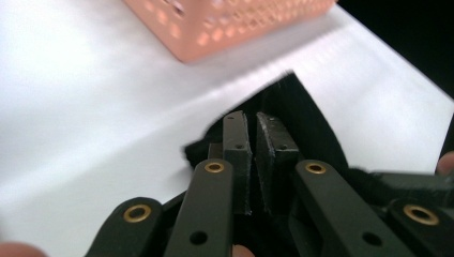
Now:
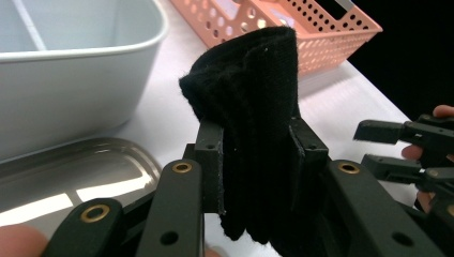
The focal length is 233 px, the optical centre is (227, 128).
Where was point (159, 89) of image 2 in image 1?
[21, 72]
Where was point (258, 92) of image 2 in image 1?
moved
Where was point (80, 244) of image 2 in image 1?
on the gripper
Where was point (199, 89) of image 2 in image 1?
moved
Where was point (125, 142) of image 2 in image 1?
out of view
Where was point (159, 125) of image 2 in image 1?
[8, 132]
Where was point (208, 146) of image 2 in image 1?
on the gripper
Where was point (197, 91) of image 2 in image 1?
moved
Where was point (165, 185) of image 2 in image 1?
on the gripper
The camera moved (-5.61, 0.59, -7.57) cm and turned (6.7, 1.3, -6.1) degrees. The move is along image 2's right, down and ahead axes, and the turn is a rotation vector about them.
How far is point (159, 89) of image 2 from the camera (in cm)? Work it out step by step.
Match in image 1: (21, 72)
Lens distortion: small
Corrected for the turn = (21, 72) rotated by (-6.7, -1.3, 6.1) degrees = (23, 78)
Parallax in x = 23 - 159 = -136 px
Pixels from centre = 23 - 227 = -204 px
Depth = (focal length * move right - pixels from centre * move ahead) / parallax = (233 * (-5.61) - (-204) * (-7.57)) / (-136) = (-1307.13 - 1544.28) / (-136) = -2851.41 / (-136) = 21.0 cm
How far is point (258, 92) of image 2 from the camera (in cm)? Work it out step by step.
Match in image 1: it moved, so can't triangulate
Estimated depth: about 8.4 cm
